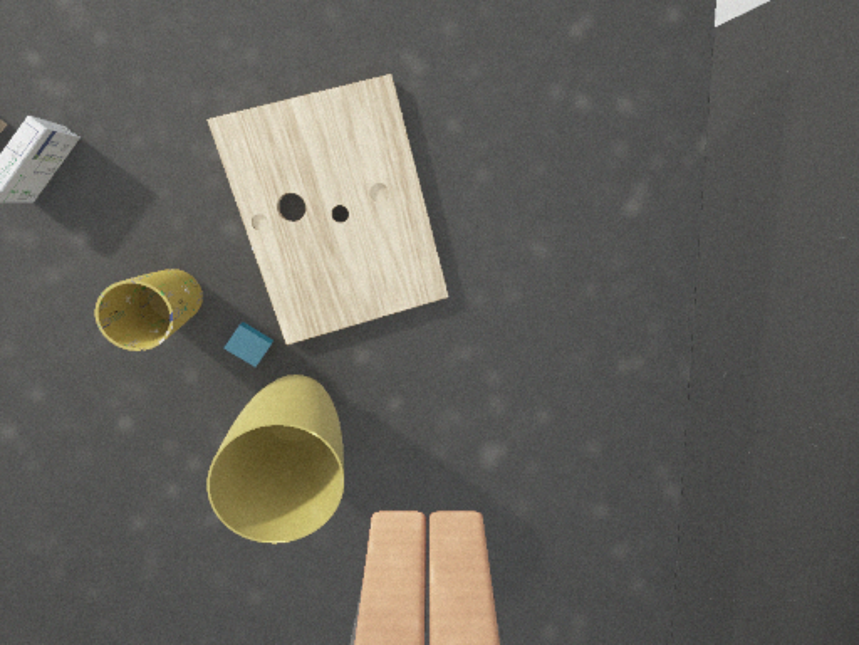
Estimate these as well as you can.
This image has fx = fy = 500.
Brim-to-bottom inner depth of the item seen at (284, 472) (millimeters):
123
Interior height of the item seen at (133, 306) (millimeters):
78
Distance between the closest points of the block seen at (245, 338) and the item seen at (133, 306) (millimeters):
33
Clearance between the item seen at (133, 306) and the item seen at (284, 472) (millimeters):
71
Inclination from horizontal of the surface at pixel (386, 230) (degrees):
0
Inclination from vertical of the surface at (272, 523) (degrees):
1
